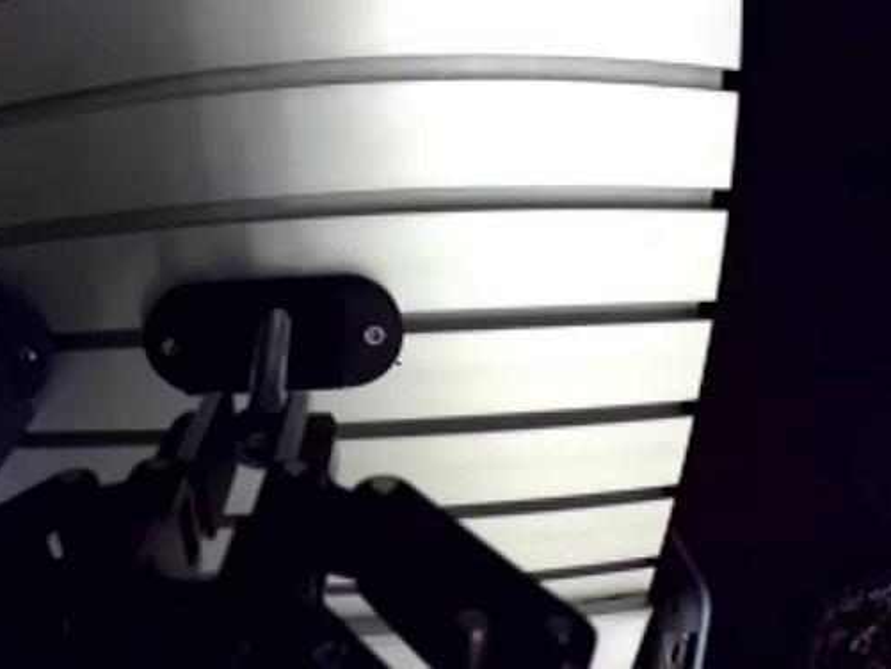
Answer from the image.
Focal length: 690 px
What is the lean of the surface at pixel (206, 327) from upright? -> 77 deg.
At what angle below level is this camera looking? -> 63 deg.
